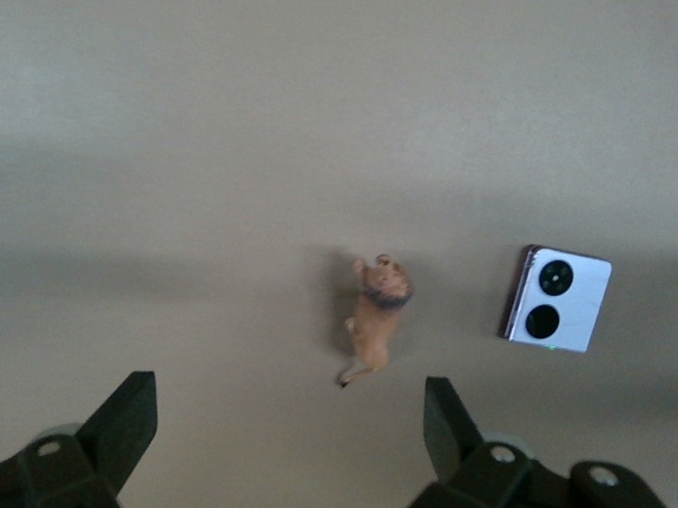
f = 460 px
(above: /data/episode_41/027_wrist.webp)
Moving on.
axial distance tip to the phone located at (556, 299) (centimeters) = 22.1
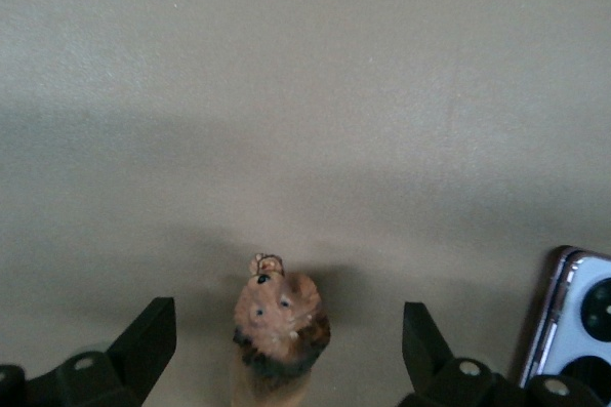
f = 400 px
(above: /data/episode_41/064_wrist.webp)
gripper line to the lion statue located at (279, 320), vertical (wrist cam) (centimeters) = up 2.4
